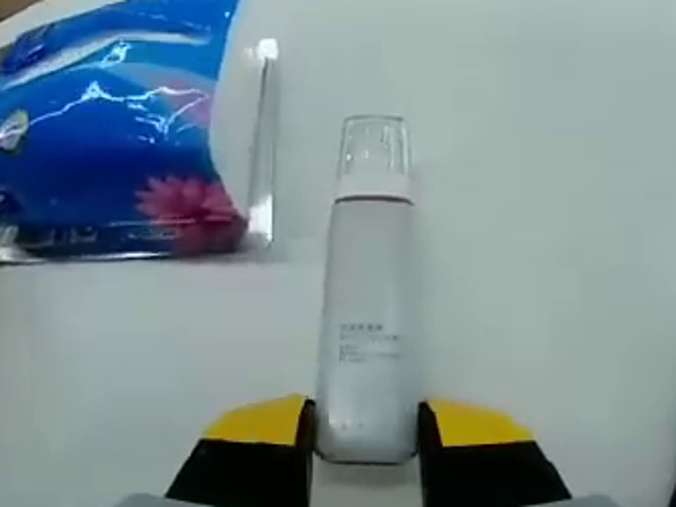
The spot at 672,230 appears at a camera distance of 0.156 m.
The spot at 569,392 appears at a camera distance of 0.135 m.
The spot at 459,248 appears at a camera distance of 0.161 m.
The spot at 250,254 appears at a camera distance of 0.164 m.
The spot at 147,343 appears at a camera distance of 0.152 m.
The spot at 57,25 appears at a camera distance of 0.145 m.
